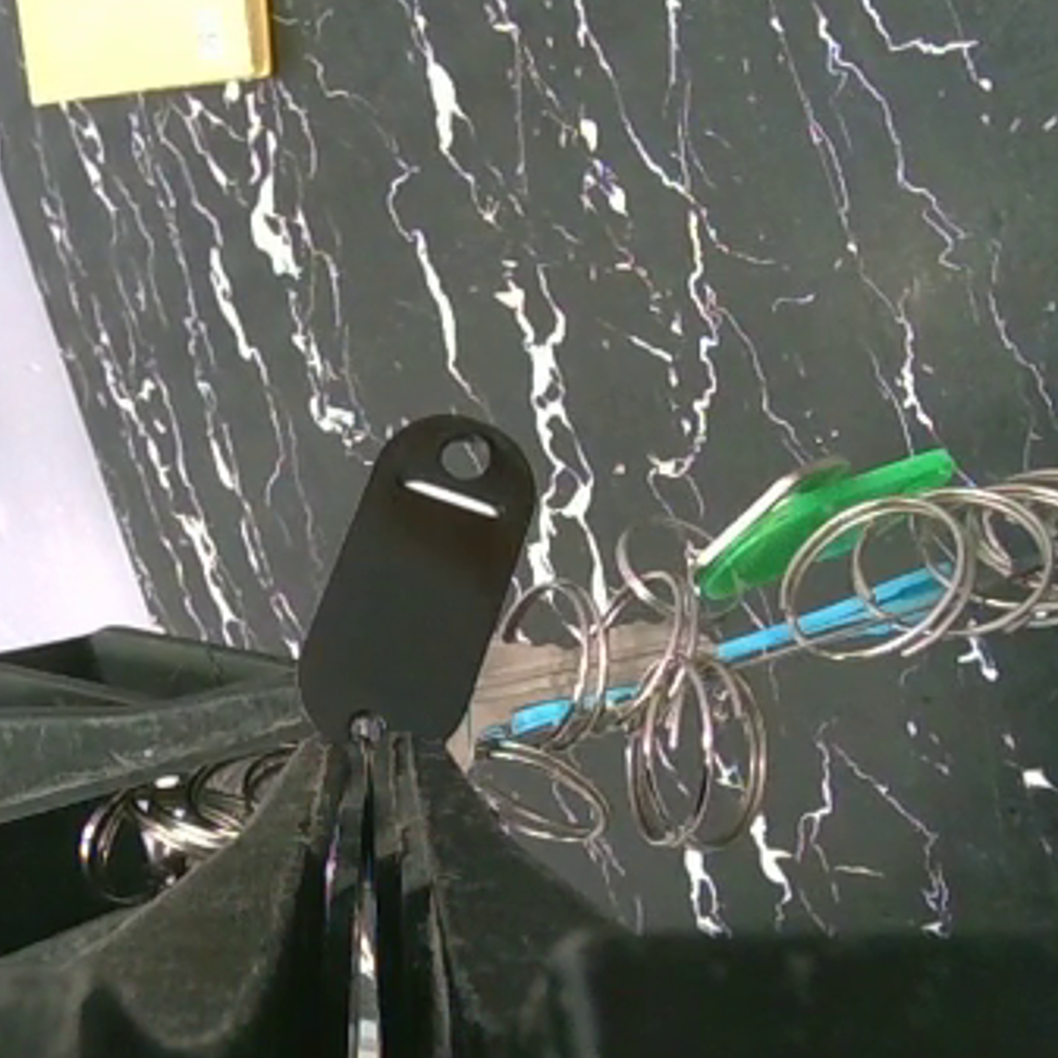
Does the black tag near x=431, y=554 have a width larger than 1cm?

Yes.

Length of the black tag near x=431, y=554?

4.1cm.

